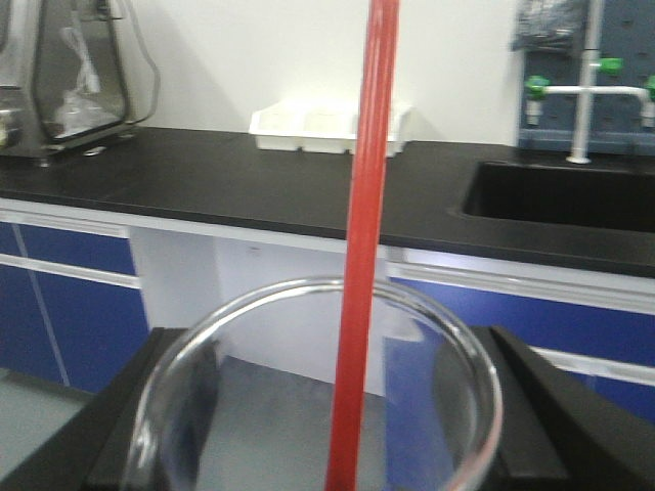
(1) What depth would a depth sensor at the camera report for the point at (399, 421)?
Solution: 0.12 m
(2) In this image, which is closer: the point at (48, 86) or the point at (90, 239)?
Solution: The point at (90, 239)
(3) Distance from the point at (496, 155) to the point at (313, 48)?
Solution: 0.67 m
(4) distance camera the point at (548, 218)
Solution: 1.35 m
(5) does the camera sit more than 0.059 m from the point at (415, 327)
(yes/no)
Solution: Yes
